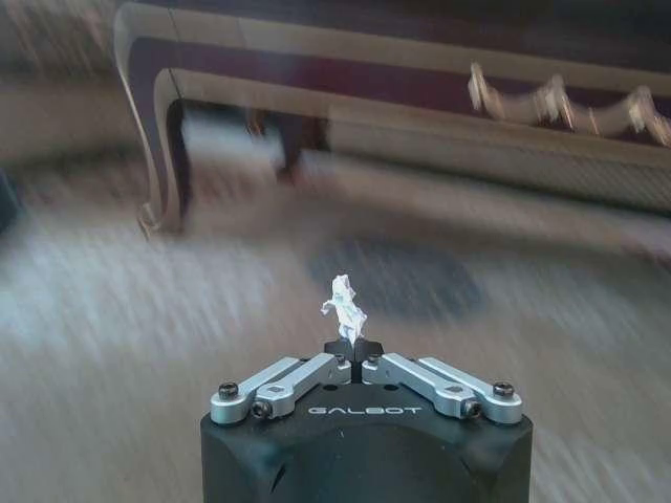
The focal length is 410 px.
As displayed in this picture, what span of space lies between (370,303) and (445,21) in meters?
0.464

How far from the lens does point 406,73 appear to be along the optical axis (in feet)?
1.923

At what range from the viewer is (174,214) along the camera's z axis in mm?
862

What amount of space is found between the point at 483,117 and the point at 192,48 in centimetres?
47.2

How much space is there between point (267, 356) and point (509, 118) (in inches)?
18.89

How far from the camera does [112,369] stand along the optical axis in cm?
53.1

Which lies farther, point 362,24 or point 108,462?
point 362,24

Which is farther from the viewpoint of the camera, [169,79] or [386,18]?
[169,79]

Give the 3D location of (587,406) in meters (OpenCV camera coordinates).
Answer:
(0.371, 0.220, 0.588)

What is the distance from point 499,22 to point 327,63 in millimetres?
239

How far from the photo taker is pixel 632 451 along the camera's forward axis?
512 millimetres

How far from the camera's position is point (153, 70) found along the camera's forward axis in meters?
0.704

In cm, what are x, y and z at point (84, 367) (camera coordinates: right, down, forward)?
(-32.0, 14.7, 52.7)

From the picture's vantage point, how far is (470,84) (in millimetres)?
568

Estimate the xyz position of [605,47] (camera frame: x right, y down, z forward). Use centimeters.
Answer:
(34.4, -25.9, 51.0)

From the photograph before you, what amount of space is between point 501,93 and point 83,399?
26.11 inches

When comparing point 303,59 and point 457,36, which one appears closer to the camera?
point 457,36

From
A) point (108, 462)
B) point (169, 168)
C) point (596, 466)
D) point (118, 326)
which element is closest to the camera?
point (108, 462)

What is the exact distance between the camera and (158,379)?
1.715ft

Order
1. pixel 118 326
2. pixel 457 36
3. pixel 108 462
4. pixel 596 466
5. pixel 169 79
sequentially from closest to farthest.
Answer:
pixel 108 462 → pixel 596 466 → pixel 457 36 → pixel 118 326 → pixel 169 79

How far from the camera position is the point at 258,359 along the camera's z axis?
1.890 ft

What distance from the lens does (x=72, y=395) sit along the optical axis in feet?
1.589

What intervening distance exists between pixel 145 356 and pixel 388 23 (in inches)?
22.27
